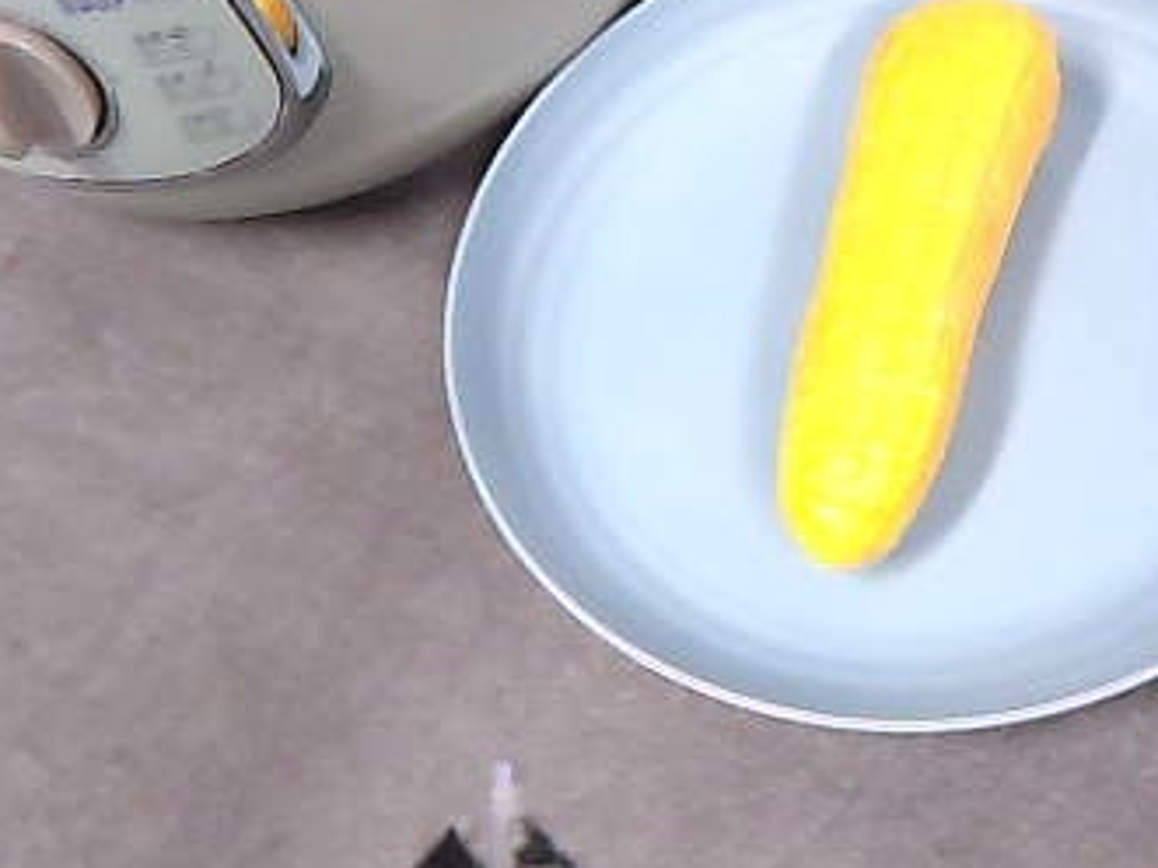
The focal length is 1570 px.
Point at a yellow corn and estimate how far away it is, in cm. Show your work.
Position in the image: (963, 75)
Opposite edges: (823, 255), (985, 301)
Apparent span = √((985 - 823)² + (301 - 255)²) = 168 px
Real span ≈ 3.4 cm
Depth = focal length × real span / apparent span = 1570 × 3.4 / 168 = 31.8 cm
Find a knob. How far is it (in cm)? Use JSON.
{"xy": [5, 75], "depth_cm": 33.6}
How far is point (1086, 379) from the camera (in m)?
0.338
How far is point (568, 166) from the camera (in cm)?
38.1
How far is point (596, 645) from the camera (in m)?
0.347
